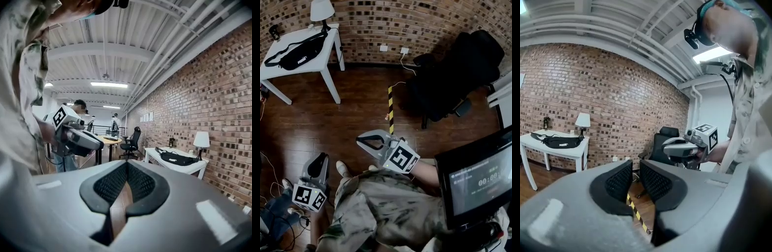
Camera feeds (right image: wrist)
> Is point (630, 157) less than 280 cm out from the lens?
Yes
